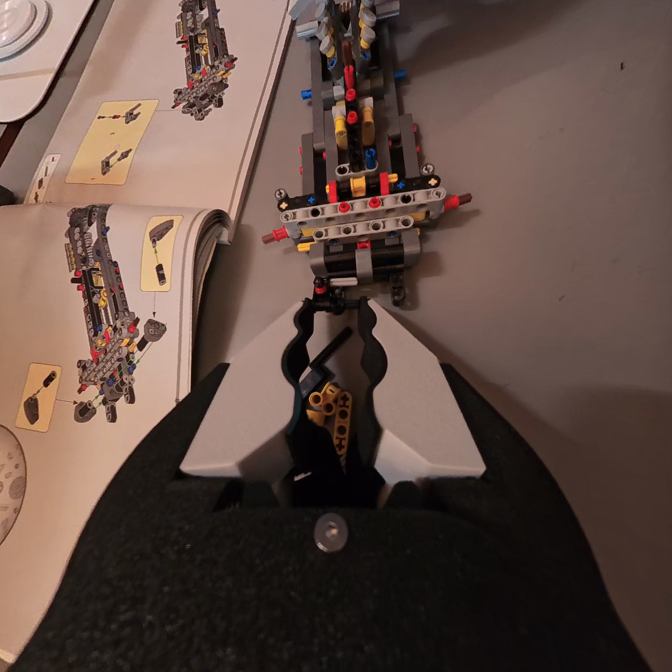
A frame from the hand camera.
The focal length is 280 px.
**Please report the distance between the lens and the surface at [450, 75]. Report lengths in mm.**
About 189 millimetres from the camera.

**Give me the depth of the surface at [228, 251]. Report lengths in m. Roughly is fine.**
Roughly 0.19 metres from the viewpoint.

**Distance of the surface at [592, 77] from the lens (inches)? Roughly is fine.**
Its depth is about 7 inches.

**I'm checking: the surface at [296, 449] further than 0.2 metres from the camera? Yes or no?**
no

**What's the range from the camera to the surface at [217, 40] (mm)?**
Approximately 235 millimetres.

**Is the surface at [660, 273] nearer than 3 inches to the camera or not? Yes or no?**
no

